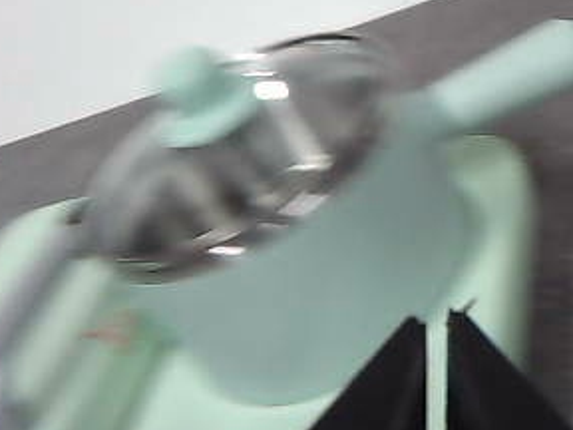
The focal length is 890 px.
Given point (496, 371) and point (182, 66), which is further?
point (182, 66)

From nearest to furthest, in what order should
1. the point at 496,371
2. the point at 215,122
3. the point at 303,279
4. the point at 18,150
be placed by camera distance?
1. the point at 496,371
2. the point at 303,279
3. the point at 215,122
4. the point at 18,150

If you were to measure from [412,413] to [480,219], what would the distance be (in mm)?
327

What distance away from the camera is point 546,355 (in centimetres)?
41.0

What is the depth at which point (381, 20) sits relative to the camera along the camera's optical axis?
0.800 metres

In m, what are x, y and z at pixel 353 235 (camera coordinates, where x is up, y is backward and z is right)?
(-0.008, -0.354, 0.026)

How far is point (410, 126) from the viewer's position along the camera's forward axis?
0.371 m

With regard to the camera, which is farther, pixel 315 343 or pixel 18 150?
pixel 18 150

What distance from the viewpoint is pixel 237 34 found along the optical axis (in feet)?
2.860

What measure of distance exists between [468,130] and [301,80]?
0.088 metres

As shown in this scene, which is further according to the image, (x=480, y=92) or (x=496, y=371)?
(x=480, y=92)

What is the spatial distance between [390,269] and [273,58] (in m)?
0.134

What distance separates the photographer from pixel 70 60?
95.3cm

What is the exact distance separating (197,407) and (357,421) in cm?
34.5

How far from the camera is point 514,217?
410 mm

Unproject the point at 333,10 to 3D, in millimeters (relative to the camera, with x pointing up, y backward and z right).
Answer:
(189, -822, 42)

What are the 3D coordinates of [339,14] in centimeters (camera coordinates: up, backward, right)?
(18.5, -82.3, 4.7)

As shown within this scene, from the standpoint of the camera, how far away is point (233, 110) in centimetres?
37.8

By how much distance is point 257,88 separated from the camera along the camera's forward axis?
1.282ft

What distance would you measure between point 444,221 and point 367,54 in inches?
3.34

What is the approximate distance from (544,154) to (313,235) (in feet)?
0.752

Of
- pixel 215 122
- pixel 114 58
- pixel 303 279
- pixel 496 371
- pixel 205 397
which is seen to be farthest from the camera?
pixel 114 58

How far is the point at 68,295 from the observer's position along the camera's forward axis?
1.508ft
